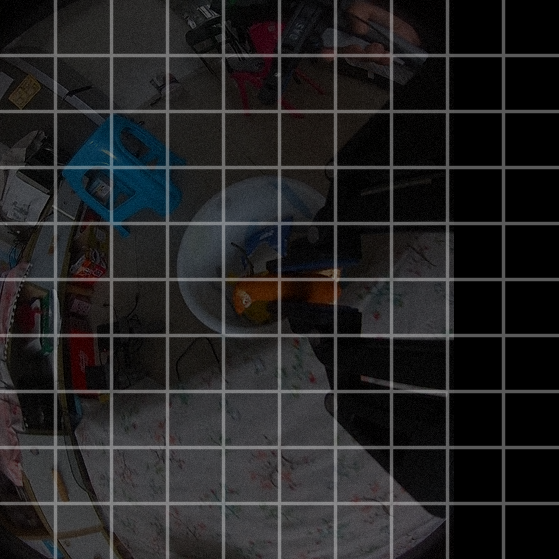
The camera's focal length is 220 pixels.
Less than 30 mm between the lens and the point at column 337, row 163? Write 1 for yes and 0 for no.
0
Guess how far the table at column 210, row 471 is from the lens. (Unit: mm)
142 mm
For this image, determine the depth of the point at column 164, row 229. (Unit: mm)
804 mm
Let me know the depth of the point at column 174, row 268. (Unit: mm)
702 mm
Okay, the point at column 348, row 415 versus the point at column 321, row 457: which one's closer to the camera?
the point at column 348, row 415
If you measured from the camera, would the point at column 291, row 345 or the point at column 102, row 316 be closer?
the point at column 291, row 345
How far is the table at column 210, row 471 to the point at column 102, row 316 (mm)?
857 mm
